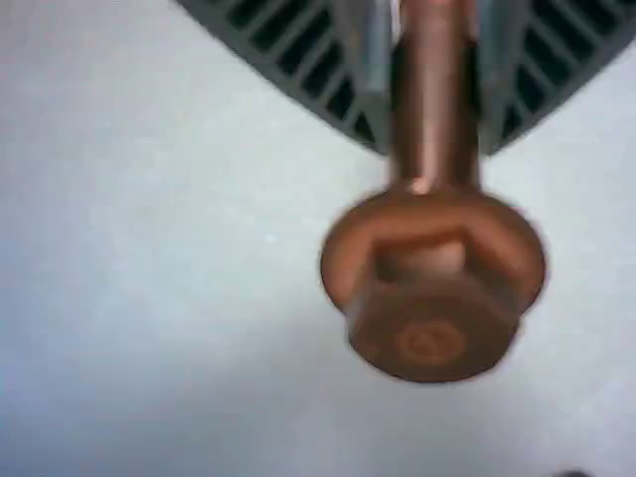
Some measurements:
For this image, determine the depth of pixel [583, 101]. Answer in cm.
13.1 centimeters

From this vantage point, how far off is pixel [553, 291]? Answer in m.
0.162 meters

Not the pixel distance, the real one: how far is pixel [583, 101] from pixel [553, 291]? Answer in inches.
2.6 inches

